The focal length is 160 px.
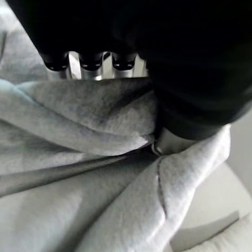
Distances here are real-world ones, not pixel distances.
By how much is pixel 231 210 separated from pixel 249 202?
0.07 meters

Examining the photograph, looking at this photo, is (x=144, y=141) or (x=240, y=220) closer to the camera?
(x=144, y=141)

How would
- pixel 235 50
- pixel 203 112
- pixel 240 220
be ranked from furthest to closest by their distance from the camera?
pixel 240 220 → pixel 203 112 → pixel 235 50

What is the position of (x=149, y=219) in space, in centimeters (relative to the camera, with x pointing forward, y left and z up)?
(8.3, -1.2, -4.9)

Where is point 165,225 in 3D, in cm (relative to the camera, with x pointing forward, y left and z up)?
(8.4, -2.1, -5.2)

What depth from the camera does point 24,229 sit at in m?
0.09

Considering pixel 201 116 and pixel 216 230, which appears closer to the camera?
pixel 201 116

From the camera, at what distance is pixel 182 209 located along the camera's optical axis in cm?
8.4

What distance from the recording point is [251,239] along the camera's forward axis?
1.702 feet

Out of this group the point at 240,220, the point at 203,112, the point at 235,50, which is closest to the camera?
the point at 235,50

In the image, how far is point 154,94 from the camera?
85 mm

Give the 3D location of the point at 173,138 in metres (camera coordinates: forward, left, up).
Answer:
(0.089, -0.025, -0.007)

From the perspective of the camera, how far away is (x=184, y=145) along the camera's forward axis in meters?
0.09

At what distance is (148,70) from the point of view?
74mm

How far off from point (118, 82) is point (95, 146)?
0.115 ft

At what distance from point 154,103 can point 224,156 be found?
50 millimetres

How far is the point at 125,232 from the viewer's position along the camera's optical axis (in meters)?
0.08

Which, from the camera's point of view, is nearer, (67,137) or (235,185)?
(67,137)

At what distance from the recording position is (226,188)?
23.18 inches

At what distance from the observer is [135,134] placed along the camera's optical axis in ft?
0.28

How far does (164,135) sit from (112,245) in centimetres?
6.3
